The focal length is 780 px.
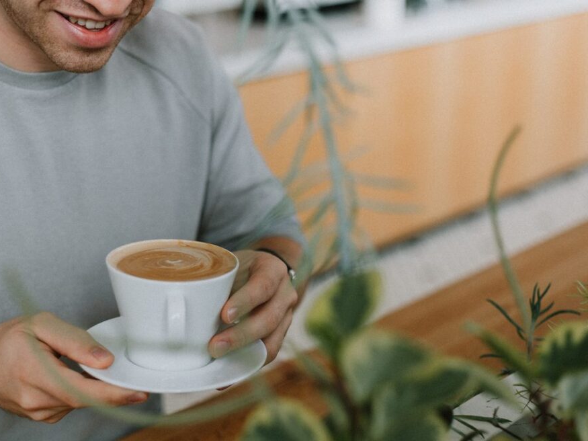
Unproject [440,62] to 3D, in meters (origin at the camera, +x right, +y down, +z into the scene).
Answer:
(0.58, -0.62, 3.11)

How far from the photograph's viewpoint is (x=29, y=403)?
0.71m

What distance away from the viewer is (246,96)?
8.15 ft

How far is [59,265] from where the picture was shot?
1.05m

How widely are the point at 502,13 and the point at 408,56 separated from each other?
1.86 ft

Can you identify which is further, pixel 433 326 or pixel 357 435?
pixel 433 326

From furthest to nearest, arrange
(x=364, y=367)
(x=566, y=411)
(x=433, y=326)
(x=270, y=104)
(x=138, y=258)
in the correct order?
(x=270, y=104) > (x=433, y=326) > (x=138, y=258) > (x=566, y=411) > (x=364, y=367)

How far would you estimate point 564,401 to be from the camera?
1.10ft

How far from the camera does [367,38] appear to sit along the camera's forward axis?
2857 millimetres

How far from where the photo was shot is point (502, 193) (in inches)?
139

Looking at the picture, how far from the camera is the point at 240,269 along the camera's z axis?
935 mm

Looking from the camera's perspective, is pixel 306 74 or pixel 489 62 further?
pixel 489 62

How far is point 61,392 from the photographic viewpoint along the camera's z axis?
2.18 ft

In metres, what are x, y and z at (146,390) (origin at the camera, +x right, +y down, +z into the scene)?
(-0.12, 0.14, 0.64)

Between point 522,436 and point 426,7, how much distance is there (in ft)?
9.28

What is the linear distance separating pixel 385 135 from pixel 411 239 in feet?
1.60

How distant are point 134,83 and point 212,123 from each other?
137 mm

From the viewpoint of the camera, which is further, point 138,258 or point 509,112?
point 509,112

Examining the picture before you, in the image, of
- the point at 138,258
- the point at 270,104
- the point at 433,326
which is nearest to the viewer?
the point at 138,258

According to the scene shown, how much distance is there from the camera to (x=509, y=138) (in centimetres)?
30

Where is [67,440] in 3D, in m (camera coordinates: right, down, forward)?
(-0.31, 0.30, 1.05)

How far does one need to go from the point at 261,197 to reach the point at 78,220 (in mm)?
283

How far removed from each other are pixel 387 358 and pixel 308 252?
0.05 m
